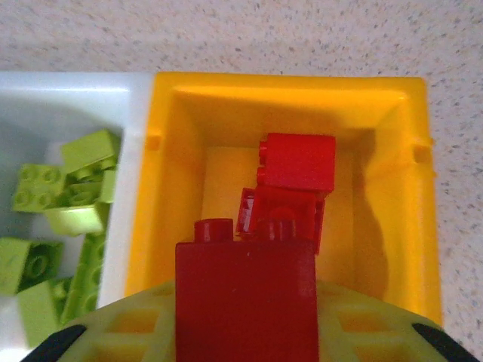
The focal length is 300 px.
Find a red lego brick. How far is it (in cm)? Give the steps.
Position in the image: (296, 161)
Edges: (259, 160), (334, 166)
Span in pixels = sqrt((334 - 259)^2 + (166 - 160)^2) = 75 px
Physical span: about 4.2 cm
Distance from the camera = focal length * physical span / span in pixels = 300 * 4.2 / 75 = 16.8 cm
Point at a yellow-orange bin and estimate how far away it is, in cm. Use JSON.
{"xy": [208, 122], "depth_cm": 16.0}
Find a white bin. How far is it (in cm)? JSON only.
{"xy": [49, 109], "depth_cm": 15.2}
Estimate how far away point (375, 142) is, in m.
0.156
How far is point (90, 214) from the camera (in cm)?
16.8
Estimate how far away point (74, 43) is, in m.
0.236
